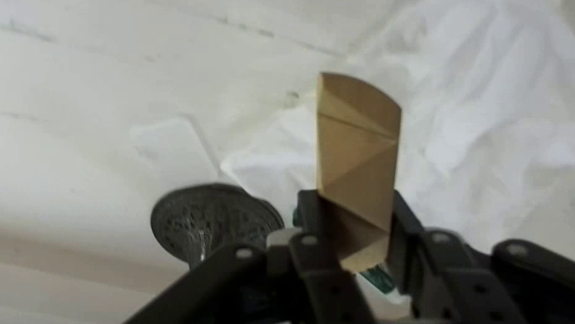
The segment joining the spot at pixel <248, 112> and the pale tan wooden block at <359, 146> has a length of 11.1 centimeters.
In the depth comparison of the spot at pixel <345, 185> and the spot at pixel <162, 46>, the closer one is the spot at pixel <345, 185>.
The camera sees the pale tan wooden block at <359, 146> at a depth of 14.8 centimeters.
